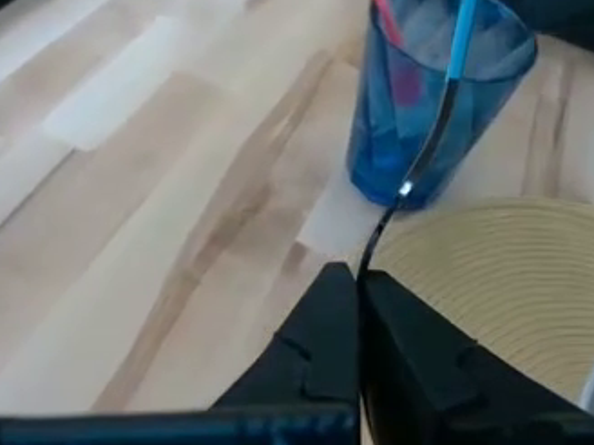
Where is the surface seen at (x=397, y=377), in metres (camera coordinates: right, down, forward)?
(0.013, 0.020, 0.078)

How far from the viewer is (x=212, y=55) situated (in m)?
0.428

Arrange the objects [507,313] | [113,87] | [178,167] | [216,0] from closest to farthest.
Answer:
[507,313], [178,167], [113,87], [216,0]

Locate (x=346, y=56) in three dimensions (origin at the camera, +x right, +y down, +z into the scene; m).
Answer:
(0.039, -0.130, 0.451)

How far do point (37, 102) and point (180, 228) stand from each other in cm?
13.4

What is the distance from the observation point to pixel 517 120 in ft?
1.427

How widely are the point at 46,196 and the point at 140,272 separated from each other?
0.074 m

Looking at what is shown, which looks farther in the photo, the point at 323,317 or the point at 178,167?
the point at 178,167

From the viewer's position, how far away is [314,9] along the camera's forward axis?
48.3 cm

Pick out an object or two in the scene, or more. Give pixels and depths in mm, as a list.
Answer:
- blue cup (433, 96): 284 mm

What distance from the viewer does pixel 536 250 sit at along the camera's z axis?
0.357 metres

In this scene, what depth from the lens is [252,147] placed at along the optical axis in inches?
14.86

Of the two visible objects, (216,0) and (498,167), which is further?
(216,0)

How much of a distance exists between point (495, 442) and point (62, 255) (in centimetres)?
29.4

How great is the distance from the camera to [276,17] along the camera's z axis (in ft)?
1.541

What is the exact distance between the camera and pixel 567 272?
0.350 meters

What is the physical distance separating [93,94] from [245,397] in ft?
1.184

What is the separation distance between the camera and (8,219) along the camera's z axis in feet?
1.041
